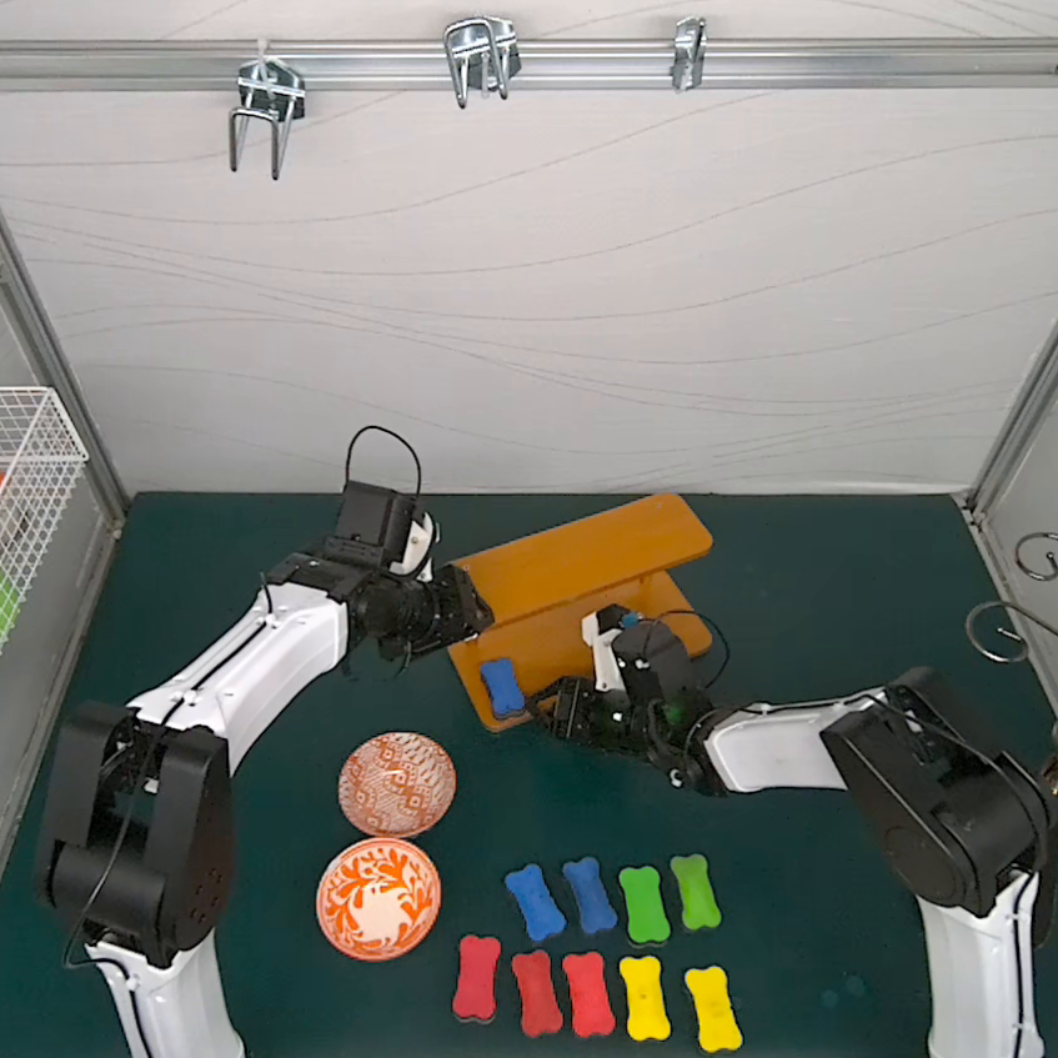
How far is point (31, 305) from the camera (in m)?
1.009
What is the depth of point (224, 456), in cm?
120.9
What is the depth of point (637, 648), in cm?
81.6
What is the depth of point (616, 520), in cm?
102.3
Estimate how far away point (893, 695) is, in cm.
61.4
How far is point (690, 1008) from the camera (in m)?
0.811
